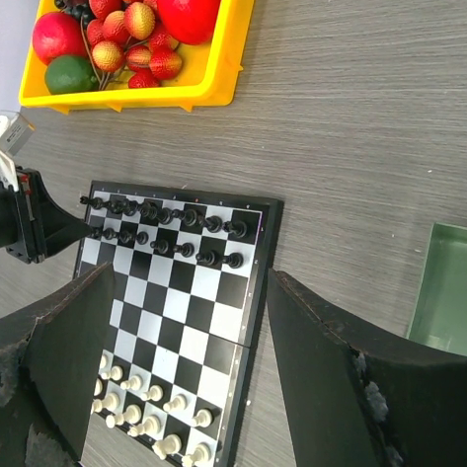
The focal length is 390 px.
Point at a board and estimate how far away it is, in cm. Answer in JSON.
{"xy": [185, 324], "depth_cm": 40.3}
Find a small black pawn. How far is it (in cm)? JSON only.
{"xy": [232, 260], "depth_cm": 37.6}
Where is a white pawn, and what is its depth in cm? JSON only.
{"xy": [169, 446], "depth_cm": 38.2}
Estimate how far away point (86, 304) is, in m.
0.116
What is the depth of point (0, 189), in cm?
39.0
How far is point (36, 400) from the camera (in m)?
0.080
